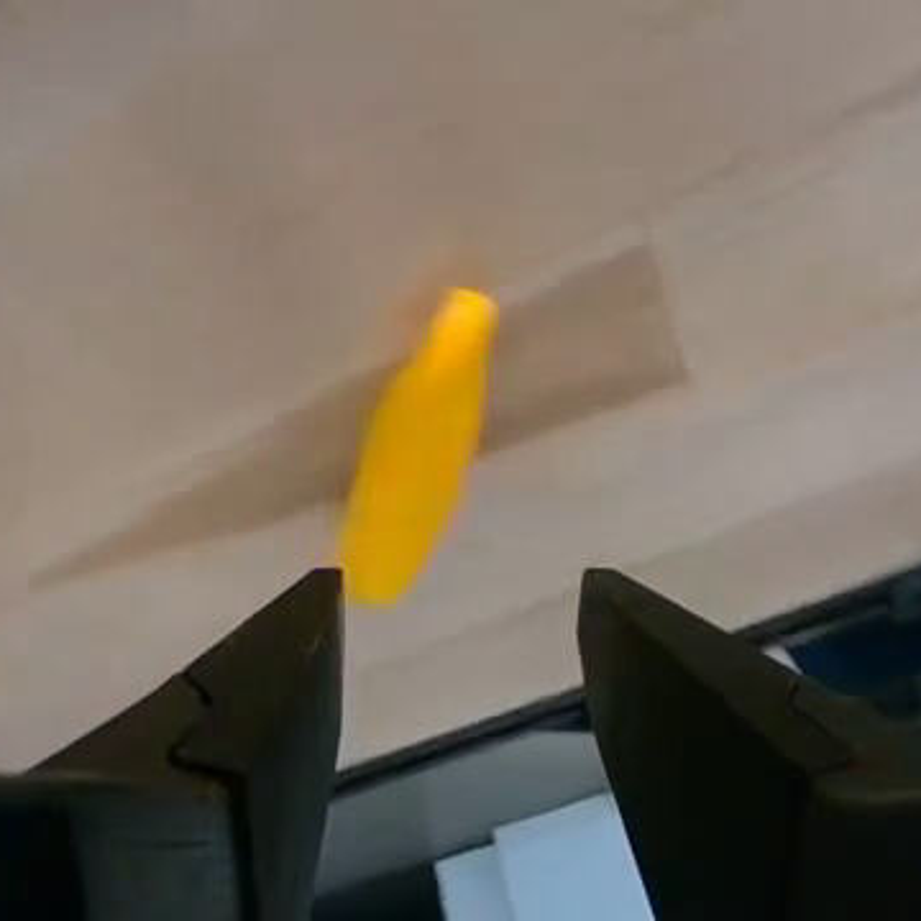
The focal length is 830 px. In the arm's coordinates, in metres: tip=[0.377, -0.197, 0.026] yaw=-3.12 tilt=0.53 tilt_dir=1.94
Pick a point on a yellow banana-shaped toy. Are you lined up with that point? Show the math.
Yellow banana-shaped toy: pixel (420, 454)
Spot straight below the gripper: (435, 469)
Error right in the image ~ -0.003 m
Error up in the image ~ 0.003 m
Image right, in the arm's axes = (cos(yaw), sin(yaw)) = (cos(-3.12), sin(-3.12)) = (-1.000, -0.022)
Image up, in the arm's axes = (-sin(yaw), cos(yaw)) = (0.022, -1.000)
Move = error right * image right + error up * image up = -0.003 * (-1.000, -0.022) + 0.003 * (0.022, -1.000) = (0.003, -0.003) m
Goal = tip + move = (0.377, -0.197) + (0.003, -0.003) = (0.380, -0.200) m
Length of the move = sqrt(0.003**2 + (-0.003)**2) = 0.004 m
Lined up (within 0.02 m)? 0.004 < 0.02, so yes
